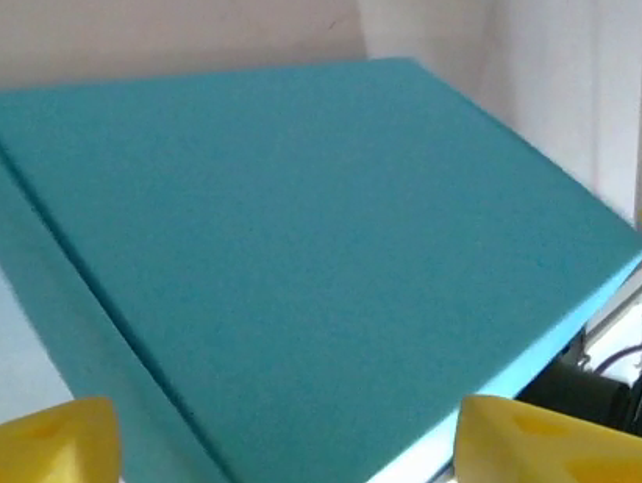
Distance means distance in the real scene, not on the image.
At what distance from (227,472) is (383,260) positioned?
7.0 centimetres

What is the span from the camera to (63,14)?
0.175 metres

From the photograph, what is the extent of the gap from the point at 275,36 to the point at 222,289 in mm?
144

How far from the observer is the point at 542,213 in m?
0.200

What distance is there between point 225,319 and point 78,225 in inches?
1.51

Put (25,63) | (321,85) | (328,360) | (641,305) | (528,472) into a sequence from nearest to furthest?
1. (528,472)
2. (328,360)
3. (25,63)
4. (321,85)
5. (641,305)

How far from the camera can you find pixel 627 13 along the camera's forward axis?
1.780ft

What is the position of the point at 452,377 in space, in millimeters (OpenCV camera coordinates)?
(28, 29, 135)

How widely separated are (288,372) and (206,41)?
0.142 meters

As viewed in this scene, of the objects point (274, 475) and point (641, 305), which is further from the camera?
point (641, 305)

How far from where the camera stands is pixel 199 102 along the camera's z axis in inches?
7.21

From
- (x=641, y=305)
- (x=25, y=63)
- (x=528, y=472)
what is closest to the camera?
(x=528, y=472)

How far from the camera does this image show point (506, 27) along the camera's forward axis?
38.3 centimetres

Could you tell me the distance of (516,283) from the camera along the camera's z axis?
168 mm

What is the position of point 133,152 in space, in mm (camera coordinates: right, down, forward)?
(-48, -23, 154)

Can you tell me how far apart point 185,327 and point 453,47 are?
0.272 metres

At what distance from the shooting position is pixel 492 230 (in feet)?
0.600

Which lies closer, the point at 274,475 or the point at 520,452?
the point at 520,452

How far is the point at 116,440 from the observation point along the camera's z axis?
0.313 feet

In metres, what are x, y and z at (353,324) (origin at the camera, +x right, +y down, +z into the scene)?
(0.007, 0.018, 0.135)

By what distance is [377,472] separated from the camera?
0.360ft

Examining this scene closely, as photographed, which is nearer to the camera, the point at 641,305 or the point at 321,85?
the point at 321,85

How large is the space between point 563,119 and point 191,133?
372 mm
